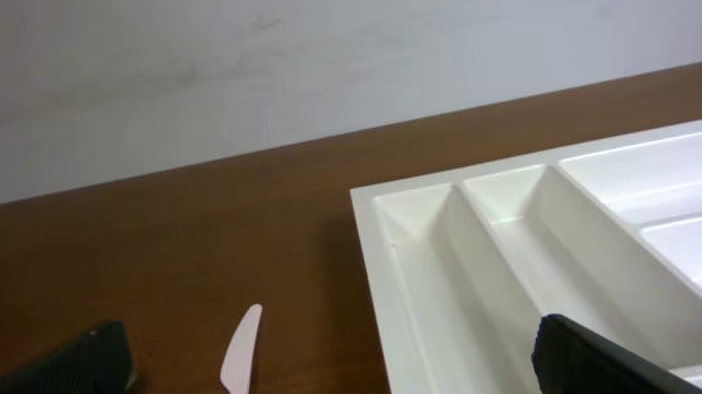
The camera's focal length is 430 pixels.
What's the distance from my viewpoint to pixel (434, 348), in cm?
It's about 29.3 centimetres away.
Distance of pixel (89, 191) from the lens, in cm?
It's roughly 60.3 centimetres from the lens.
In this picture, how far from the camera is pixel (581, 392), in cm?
About 8.2 centimetres from the camera.
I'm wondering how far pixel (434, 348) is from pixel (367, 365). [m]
They're about 0.047 metres apart.
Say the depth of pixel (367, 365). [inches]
The camera is 11.4 inches from pixel (367, 365).
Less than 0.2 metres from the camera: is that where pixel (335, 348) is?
No
